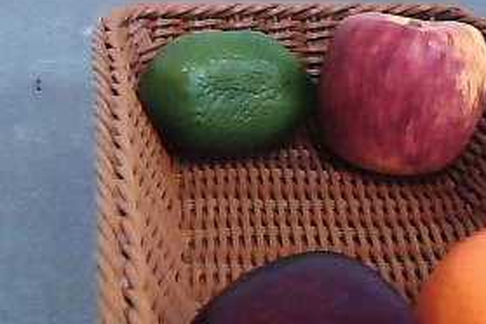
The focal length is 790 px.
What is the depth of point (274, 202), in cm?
35.1
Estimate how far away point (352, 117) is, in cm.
34.5
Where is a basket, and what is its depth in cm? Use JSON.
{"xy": [183, 227], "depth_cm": 33.4}
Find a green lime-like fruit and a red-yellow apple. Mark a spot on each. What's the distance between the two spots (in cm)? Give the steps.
Green lime-like fruit: at (222, 93), depth ≈ 35.0 cm
Red-yellow apple: at (403, 81), depth ≈ 33.0 cm
Difference in the image plane ≈ 7.3 cm
Depth difference = 35.0 - 33.0 = 2.0 cm
Distance = sqrt(difference in the image plane^2 + depth difference^2) = sqrt(7.3^2 + 2.0^2) = 7.6 cm
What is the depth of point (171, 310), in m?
0.261
